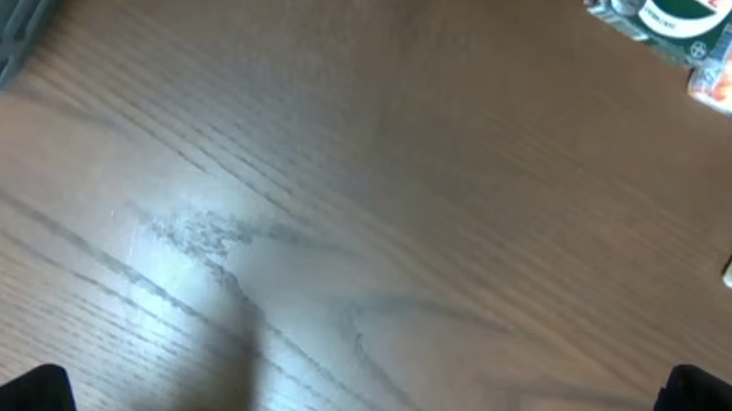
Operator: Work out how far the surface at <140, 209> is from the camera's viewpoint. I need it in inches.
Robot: 12.9
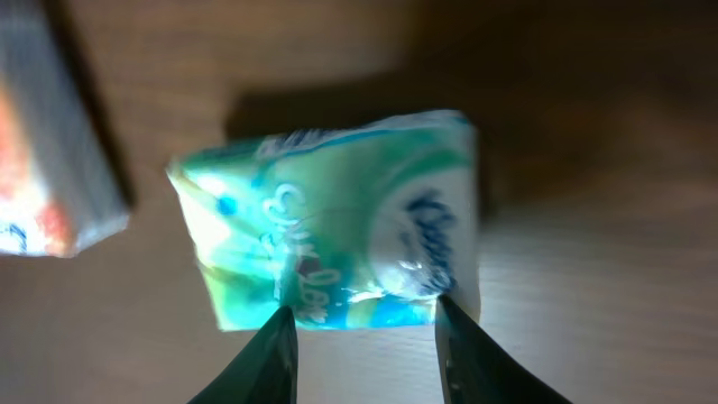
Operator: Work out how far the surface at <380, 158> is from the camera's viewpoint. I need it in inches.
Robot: 3.3
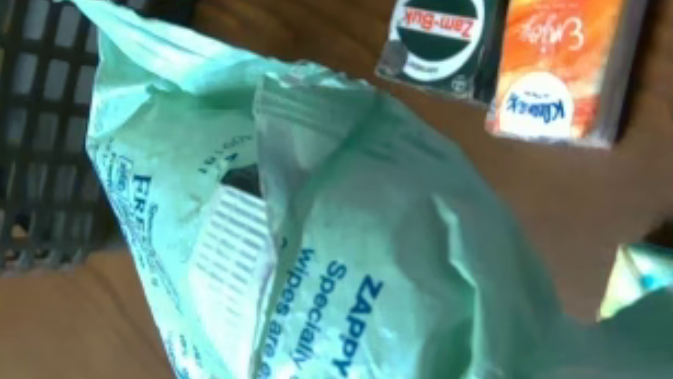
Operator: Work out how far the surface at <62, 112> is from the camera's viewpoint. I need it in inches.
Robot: 19.2
